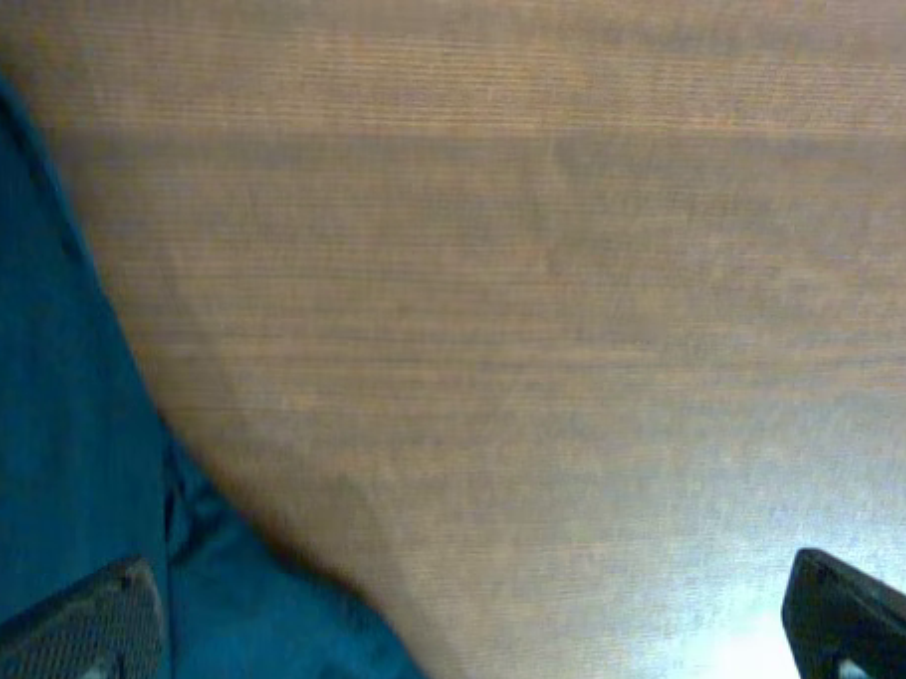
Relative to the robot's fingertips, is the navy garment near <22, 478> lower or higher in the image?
The navy garment near <22, 478> is higher in the image.
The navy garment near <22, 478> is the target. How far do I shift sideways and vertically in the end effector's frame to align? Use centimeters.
You'd move 14.4 cm left and 5.1 cm down.
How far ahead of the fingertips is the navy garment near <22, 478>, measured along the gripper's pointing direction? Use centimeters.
It's 9.5 cm.
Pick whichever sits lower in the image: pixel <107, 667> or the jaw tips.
Pixel <107, 667> is lower in the image.
